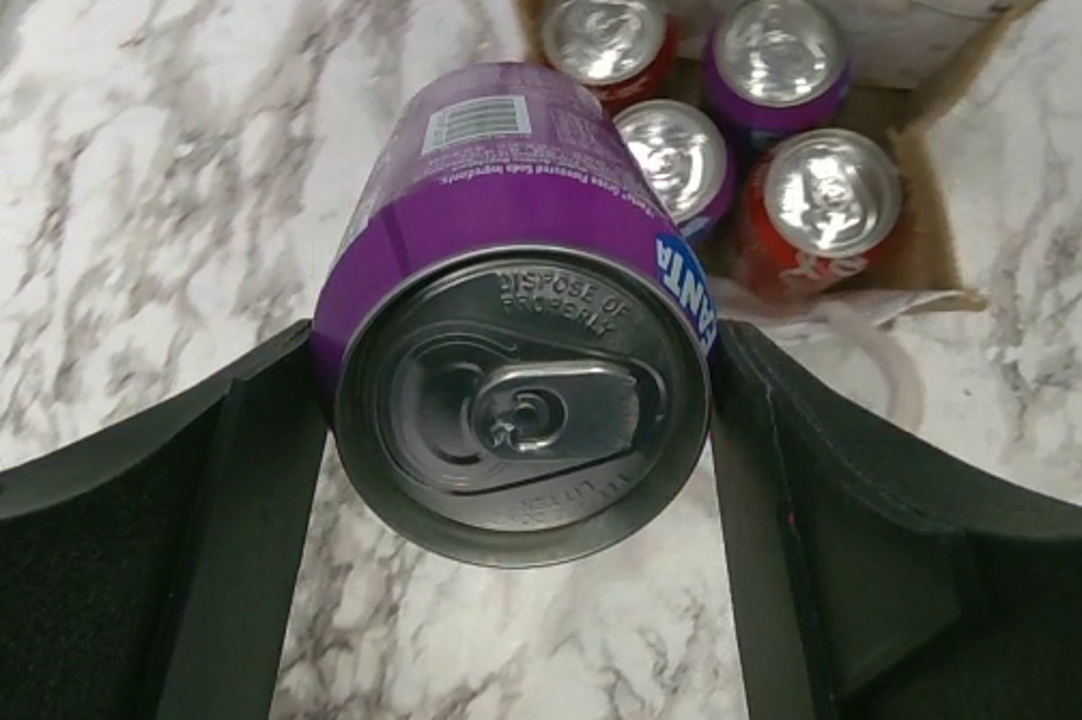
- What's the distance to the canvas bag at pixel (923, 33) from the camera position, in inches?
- 14.1 inches.
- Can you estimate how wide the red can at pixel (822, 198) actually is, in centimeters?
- 6.1 centimeters.
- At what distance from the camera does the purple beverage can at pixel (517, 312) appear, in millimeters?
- 114 millimeters.
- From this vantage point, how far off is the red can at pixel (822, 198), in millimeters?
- 345 millimeters.
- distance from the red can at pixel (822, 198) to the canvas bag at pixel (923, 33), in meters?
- 0.086 meters.
